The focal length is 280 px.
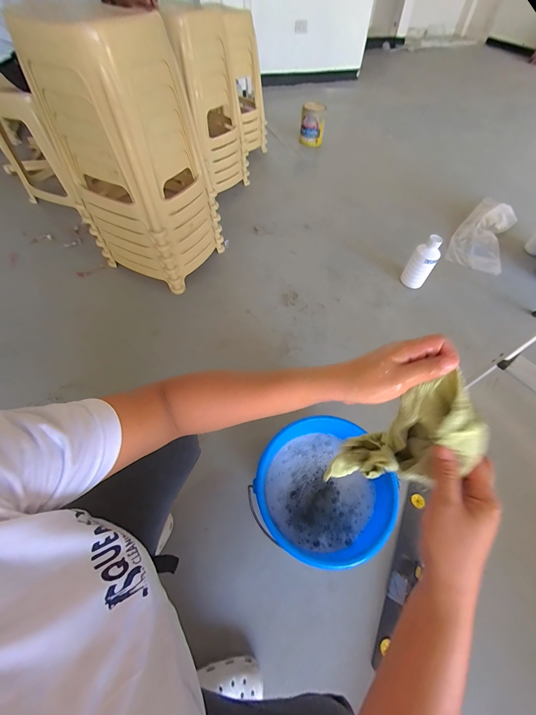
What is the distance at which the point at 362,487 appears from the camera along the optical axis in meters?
0.607

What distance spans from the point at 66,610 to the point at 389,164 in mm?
2380

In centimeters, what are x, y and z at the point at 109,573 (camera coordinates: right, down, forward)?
(-12.2, 16.6, 23.2)

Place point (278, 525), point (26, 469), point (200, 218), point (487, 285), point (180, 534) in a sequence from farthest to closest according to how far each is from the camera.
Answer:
point (487, 285) > point (200, 218) > point (180, 534) > point (278, 525) > point (26, 469)

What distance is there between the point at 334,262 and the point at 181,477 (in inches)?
45.41

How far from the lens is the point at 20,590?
0.180 metres

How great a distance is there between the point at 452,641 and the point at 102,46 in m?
1.121

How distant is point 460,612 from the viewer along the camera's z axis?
0.743ft

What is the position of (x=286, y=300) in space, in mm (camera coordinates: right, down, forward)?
(77, -227, 1086)

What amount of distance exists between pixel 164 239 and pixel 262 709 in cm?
106.0

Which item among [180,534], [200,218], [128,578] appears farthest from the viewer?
[200,218]

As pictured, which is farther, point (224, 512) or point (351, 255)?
point (351, 255)

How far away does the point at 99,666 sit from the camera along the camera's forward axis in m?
0.199

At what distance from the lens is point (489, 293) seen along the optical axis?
1.192 m

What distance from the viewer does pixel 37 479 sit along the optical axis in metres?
0.210

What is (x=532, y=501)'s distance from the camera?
2.734ft

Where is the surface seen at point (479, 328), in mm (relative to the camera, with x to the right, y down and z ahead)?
(867, -124, 1096)

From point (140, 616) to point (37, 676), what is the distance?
0.085m

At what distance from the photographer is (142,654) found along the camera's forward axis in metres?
0.230

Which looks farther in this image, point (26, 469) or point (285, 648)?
point (285, 648)

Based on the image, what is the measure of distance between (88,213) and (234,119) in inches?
34.29

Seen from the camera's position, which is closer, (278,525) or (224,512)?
(278,525)

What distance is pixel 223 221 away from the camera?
1.481 m
